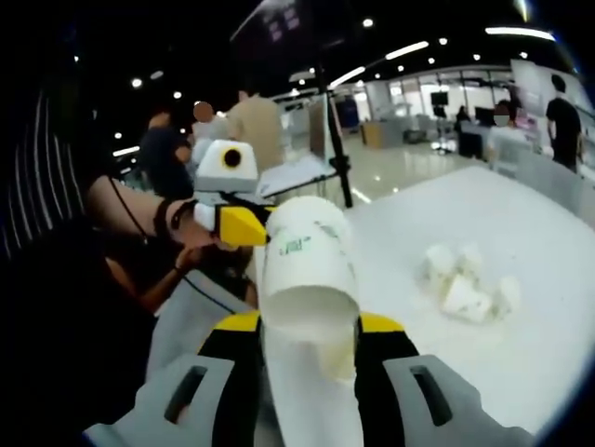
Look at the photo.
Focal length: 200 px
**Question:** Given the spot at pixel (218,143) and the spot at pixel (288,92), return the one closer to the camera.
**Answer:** The spot at pixel (218,143).

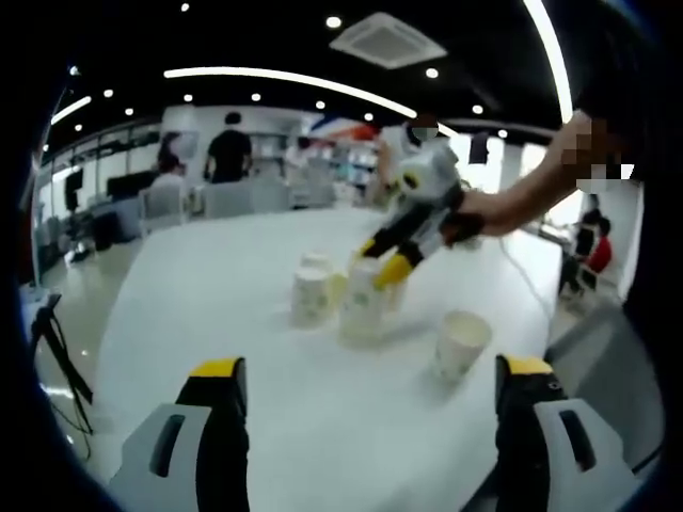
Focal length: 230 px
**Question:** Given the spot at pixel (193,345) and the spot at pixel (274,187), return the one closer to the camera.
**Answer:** The spot at pixel (193,345).

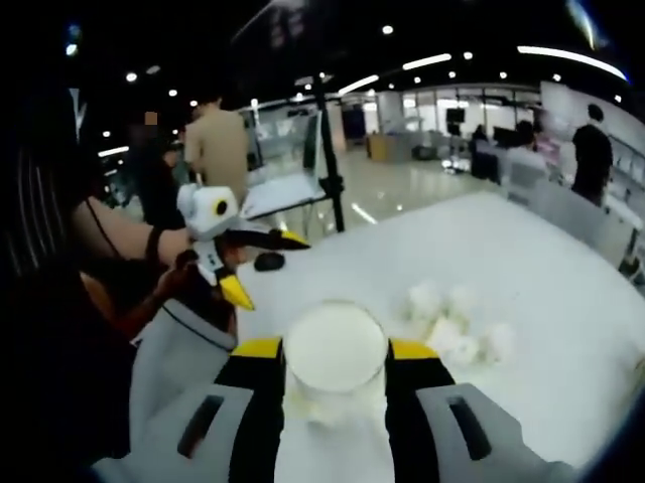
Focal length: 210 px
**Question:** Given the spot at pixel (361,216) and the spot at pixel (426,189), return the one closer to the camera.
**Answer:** The spot at pixel (361,216).

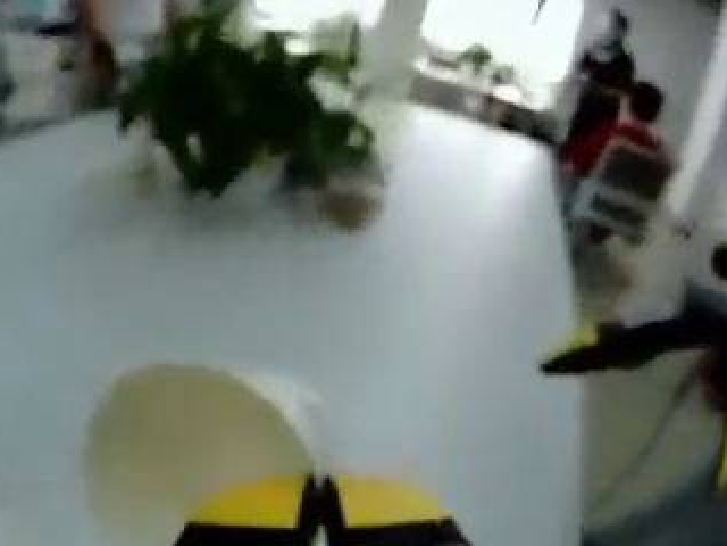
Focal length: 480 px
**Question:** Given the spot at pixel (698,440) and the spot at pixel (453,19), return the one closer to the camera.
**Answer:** The spot at pixel (698,440).

